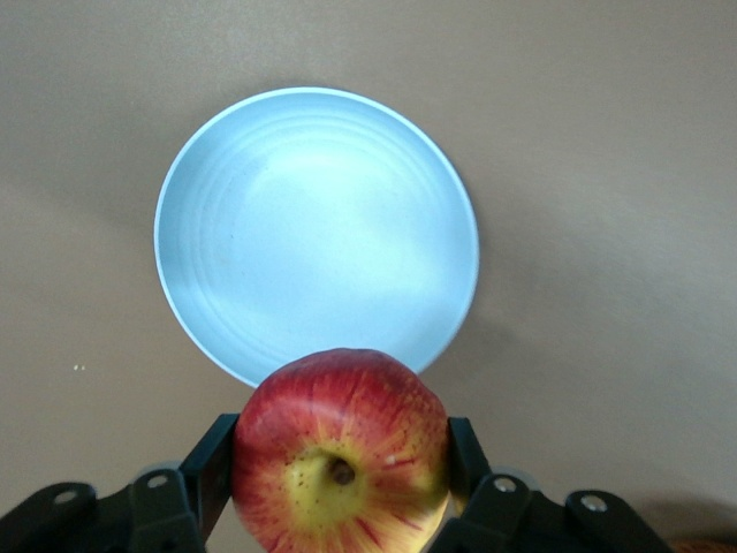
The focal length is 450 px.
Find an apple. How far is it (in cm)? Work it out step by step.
Position in the image: (341, 438)
Opposite edges: (234, 451), (447, 451)
Apparent size = 447 - 234 = 213 px
Actual size ≈ 6.4 cm
Distance = focal length · actual size / apparent size = 450 · 6.4 / 213 = 13.5 cm
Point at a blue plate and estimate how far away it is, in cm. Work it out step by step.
Position in the image: (316, 225)
Opposite edges: (154, 246), (473, 219)
Apparent size = √((473 - 154)² + (246 - 219)²) = 320 px
Actual size ≈ 19.4 cm
Distance = focal length · actual size / apparent size = 450 · 19.4 / 320 = 27.3 cm
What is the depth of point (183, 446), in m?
0.357
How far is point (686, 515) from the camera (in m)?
0.355
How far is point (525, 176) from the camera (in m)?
0.276
